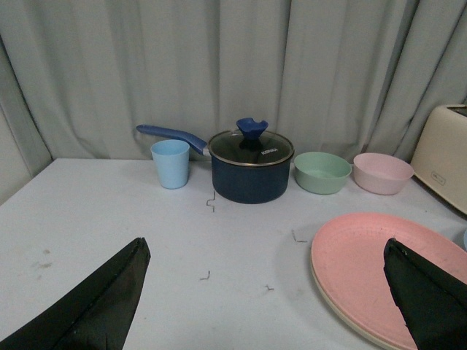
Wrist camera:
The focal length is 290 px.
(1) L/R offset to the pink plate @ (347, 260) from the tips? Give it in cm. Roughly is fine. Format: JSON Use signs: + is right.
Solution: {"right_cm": 16}
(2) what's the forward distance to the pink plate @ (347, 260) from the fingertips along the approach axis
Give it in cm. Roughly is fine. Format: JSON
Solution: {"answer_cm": 23}
